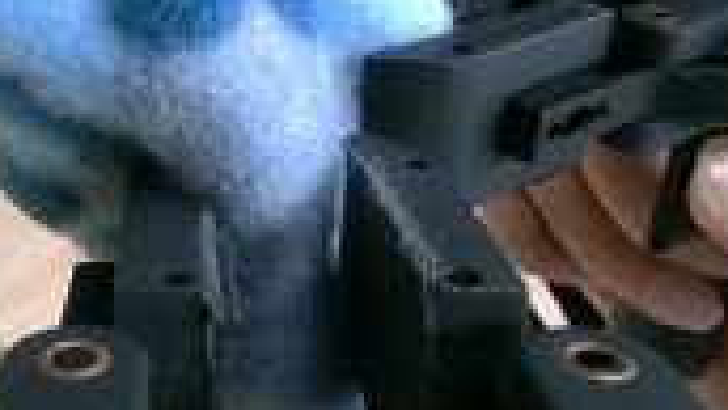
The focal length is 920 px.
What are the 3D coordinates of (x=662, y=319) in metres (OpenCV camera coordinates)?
(0.064, 0.025, 0.218)

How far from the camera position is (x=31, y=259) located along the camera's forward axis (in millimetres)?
282

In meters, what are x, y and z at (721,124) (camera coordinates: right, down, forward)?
(0.051, -0.012, 0.144)

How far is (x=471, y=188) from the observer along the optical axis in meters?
0.13

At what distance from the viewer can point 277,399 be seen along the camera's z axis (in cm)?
9.0

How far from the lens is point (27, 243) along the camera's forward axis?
283 mm

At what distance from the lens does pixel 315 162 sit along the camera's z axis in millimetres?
100

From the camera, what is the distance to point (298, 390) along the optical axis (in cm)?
9.1

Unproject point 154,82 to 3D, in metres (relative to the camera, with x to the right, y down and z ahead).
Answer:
(-0.020, -0.012, 0.087)

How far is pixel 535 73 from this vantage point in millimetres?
133

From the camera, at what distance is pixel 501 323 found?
7.1 cm

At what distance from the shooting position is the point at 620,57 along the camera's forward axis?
13.9 cm
